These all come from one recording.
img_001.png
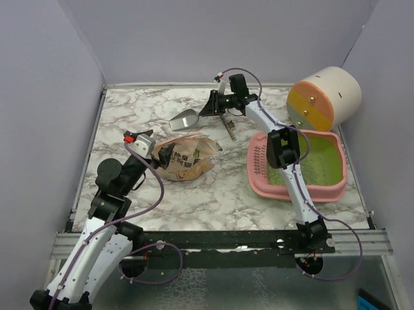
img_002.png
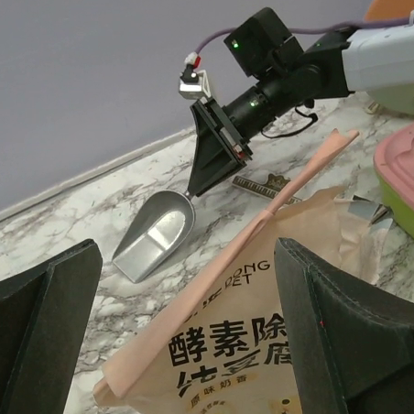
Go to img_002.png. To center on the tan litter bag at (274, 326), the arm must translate right.
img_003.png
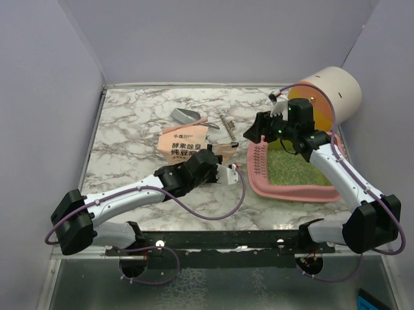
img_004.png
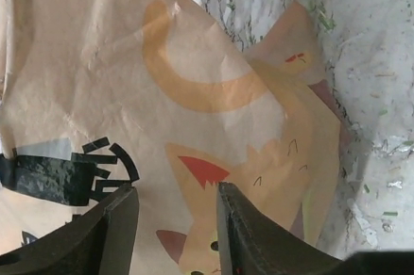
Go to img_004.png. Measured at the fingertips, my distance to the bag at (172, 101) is four centimetres.
